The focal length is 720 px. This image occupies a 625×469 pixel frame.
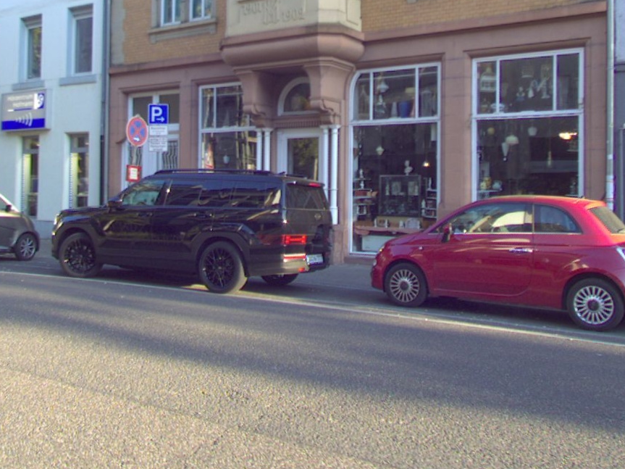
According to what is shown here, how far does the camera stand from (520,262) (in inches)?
352

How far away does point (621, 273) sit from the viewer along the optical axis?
27.5 feet

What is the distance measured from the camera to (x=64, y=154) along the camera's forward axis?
63.3 feet

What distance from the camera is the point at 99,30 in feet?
60.5

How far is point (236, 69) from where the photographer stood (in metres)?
14.8

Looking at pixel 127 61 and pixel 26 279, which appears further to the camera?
pixel 127 61

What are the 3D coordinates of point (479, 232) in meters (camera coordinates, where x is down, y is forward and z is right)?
(-0.04, 9.36, 2.05)

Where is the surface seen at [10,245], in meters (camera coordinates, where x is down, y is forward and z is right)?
(0.23, 14.11, -6.10)

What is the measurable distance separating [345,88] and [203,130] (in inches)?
154

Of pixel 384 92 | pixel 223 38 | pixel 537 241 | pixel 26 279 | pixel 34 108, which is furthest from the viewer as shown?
pixel 34 108

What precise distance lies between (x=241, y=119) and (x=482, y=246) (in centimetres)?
1064

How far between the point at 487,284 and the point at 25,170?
15840 mm

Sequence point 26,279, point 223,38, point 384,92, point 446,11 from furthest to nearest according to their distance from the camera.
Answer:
point 384,92, point 223,38, point 446,11, point 26,279

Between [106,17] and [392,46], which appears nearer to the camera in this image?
[392,46]

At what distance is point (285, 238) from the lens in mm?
9787

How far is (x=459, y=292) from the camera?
9391mm

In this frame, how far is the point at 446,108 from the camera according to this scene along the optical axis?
13.6 m

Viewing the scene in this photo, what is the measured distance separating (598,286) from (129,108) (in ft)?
42.9

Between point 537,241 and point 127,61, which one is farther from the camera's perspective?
point 127,61

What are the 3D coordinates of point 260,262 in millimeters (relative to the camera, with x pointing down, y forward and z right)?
(363, 9880, -725)

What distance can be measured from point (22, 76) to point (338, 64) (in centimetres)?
1111

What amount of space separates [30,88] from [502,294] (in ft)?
51.7

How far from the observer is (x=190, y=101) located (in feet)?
55.2
